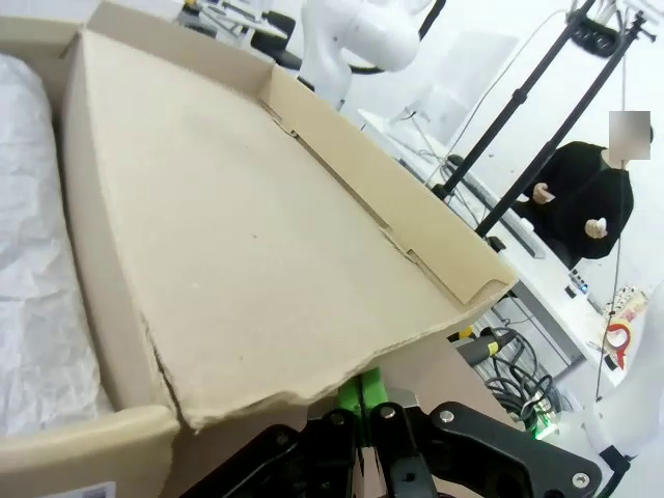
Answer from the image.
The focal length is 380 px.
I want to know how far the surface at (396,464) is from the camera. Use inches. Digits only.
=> 3.1
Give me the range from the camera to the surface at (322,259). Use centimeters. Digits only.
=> 18.1
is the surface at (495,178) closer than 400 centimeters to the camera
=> yes
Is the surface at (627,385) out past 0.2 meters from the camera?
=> yes
